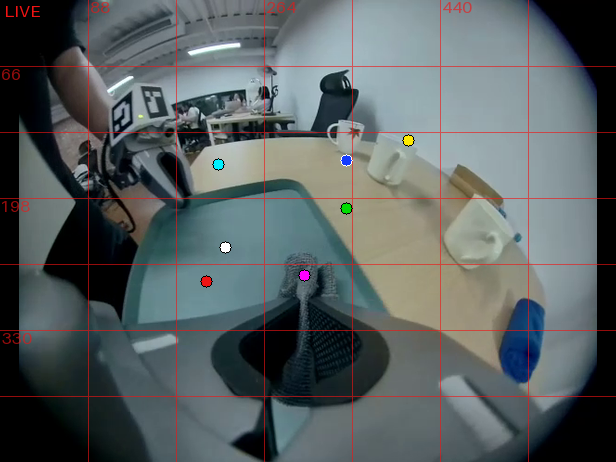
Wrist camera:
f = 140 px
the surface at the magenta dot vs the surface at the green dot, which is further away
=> surface at the green dot
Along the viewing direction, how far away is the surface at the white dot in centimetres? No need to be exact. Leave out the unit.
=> 15
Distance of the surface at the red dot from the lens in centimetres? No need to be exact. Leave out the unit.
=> 12
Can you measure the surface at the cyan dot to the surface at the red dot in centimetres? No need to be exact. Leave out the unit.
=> 30
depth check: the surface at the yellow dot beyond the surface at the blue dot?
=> Yes
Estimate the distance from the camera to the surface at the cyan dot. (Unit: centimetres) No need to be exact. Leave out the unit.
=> 29
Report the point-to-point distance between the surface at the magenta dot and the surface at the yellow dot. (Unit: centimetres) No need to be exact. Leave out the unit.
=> 95
